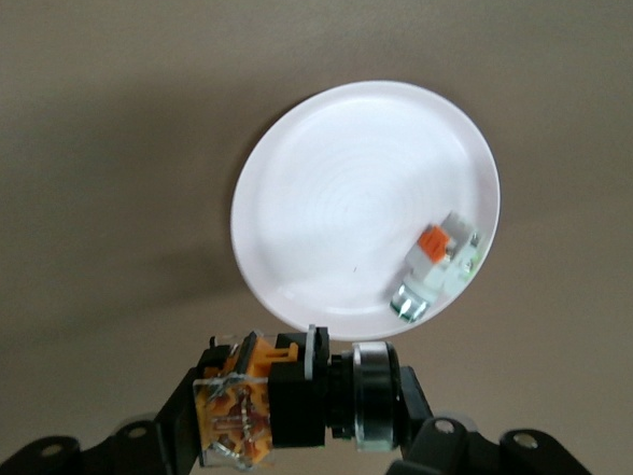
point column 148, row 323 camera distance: 12.2in
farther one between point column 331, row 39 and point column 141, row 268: point column 141, row 268
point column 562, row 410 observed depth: 16.2in
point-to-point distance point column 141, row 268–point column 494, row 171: 9.9in
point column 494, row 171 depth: 11.0in
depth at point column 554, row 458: 3.7in
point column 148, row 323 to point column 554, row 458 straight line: 11.0in
